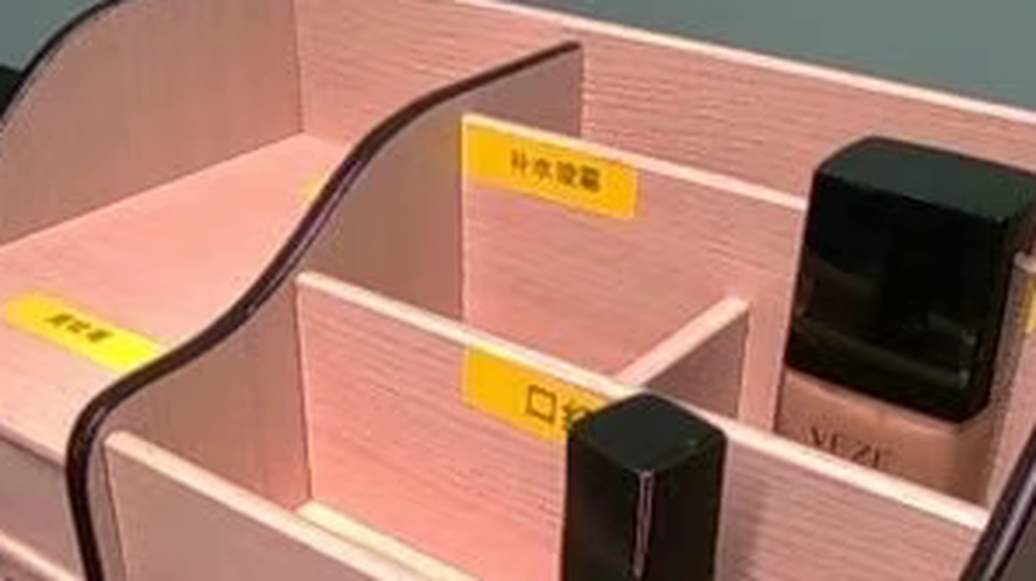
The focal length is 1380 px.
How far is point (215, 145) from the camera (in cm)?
41.7
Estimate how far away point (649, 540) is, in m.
0.217
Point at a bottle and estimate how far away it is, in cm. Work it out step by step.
Pixel: (918, 232)
Edge pixels: (796, 289), (1008, 336)
Size in the image = sqrt((1008 - 796)^2 + (336 - 289)^2) = 217 px
True size ≈ 3.8 cm
Depth = focal length * true size / size in the image = 1380 * 3.8 / 217 = 24.2 cm
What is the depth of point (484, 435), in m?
0.288
